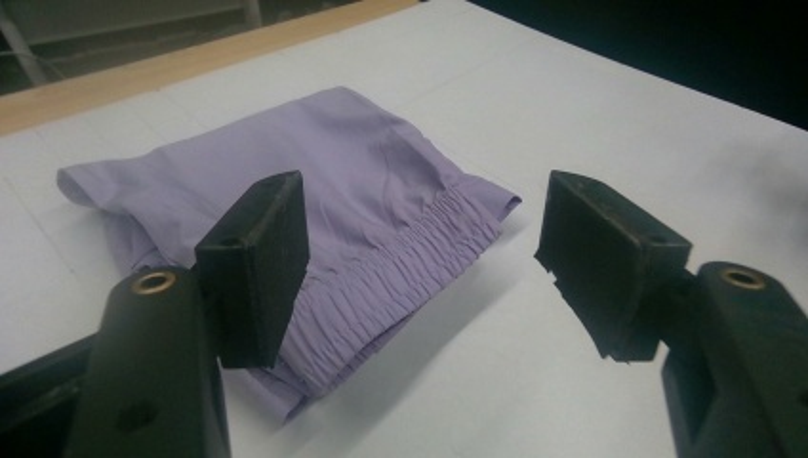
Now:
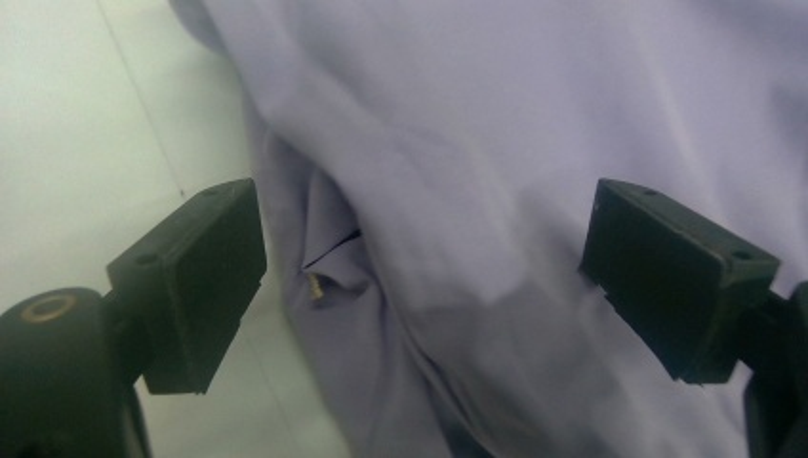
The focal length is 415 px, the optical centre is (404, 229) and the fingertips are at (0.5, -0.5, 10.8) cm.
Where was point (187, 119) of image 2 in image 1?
[78, 244]
